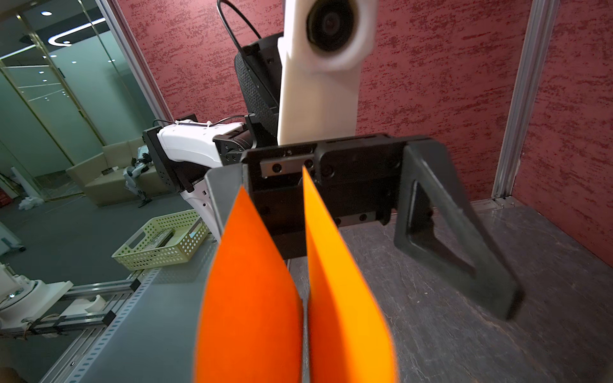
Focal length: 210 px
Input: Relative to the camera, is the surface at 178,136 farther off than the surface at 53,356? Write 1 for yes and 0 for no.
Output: 0
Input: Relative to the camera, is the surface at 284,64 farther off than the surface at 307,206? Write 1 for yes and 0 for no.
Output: 1
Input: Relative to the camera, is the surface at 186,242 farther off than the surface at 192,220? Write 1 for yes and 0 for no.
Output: 0
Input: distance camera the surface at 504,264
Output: 7.0 centimetres
